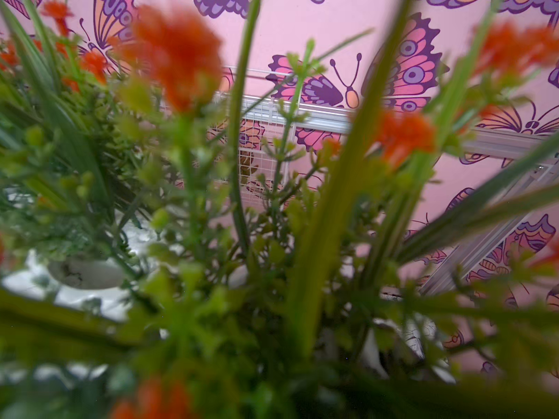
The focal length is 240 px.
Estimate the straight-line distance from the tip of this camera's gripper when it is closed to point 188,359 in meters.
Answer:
0.058

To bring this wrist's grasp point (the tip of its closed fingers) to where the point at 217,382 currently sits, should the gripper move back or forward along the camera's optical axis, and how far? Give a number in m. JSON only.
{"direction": "back", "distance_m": 0.051}

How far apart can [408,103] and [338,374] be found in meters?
0.433

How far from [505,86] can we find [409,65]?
37.4 cm

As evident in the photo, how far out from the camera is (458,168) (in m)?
0.440

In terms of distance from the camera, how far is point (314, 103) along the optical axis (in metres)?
0.411

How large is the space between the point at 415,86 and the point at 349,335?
431 millimetres

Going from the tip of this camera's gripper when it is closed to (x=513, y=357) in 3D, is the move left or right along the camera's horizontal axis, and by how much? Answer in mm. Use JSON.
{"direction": "right", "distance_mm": 54}

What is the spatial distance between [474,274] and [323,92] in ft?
1.595

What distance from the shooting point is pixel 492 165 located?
1.412ft

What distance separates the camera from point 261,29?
355 mm

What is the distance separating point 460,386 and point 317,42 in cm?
41.4

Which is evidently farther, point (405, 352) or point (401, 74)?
point (401, 74)

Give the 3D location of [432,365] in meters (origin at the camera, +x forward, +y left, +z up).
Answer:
(0.055, -0.034, -0.032)

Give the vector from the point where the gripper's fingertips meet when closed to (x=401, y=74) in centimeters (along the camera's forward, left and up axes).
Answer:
(27.8, -19.3, 24.5)

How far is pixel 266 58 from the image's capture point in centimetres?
37.8

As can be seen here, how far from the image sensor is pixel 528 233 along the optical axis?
1.481ft

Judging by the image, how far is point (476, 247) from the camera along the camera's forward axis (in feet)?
1.696

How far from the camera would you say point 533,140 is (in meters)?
0.384

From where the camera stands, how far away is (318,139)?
1.465 feet

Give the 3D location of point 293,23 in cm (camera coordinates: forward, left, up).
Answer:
(34.7, -1.9, 25.8)

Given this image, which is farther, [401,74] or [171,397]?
[401,74]

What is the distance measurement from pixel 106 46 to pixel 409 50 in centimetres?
48.8

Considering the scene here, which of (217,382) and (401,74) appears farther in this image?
(401,74)

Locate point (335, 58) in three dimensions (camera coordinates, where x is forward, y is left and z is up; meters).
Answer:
(0.372, -0.086, 0.220)
